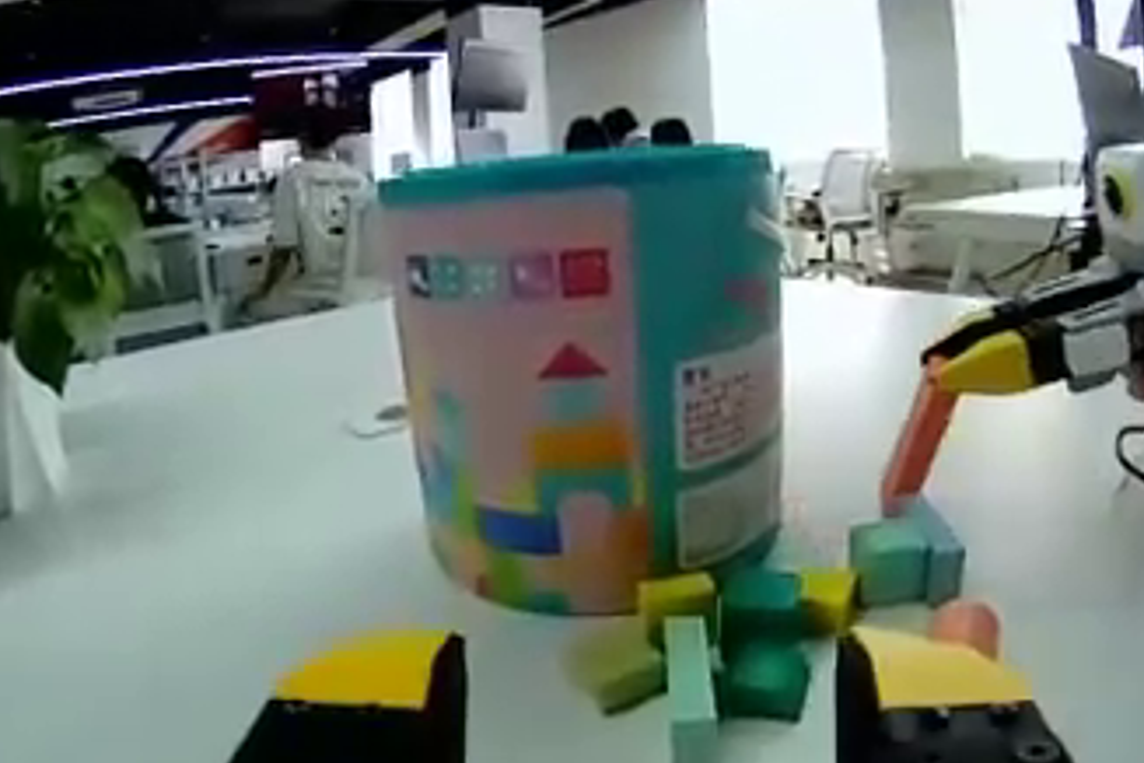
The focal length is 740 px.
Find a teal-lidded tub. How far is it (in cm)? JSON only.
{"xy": [589, 299], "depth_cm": 28.7}
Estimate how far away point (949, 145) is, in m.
4.630
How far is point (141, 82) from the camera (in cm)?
546.0
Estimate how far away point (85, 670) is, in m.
0.250
